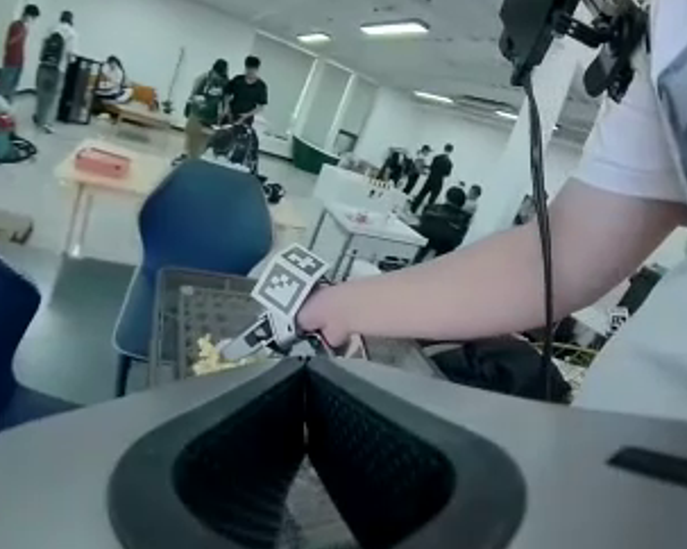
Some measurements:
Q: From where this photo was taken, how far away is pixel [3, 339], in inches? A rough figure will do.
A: 17 in
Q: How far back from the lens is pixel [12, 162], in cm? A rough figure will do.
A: 229 cm
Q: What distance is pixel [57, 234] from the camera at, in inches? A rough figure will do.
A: 75 in
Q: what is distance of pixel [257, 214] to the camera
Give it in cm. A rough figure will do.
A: 108 cm
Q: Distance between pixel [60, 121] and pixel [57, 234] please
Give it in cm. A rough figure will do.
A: 339 cm
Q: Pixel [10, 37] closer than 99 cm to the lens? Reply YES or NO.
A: NO
